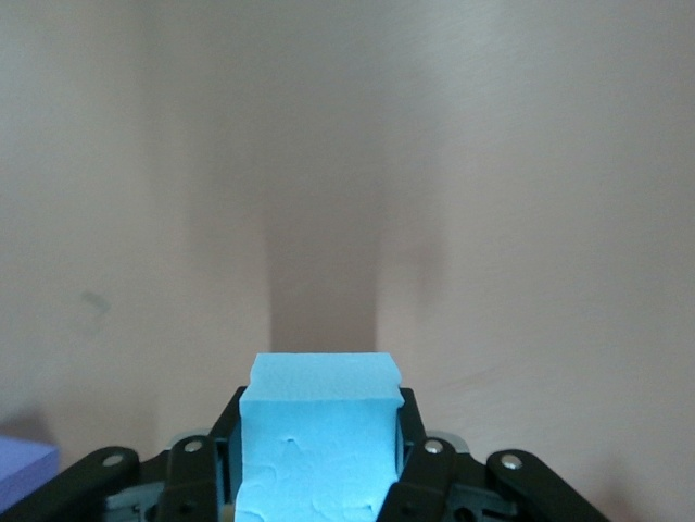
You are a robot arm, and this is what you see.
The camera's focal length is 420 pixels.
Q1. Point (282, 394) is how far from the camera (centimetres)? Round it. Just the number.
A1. 14

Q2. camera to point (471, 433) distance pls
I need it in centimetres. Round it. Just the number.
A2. 23

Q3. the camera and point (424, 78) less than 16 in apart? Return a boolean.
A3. true

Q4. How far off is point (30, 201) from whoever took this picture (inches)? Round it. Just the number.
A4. 10

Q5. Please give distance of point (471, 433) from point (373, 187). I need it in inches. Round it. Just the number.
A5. 6

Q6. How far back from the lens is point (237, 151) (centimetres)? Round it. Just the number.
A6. 25

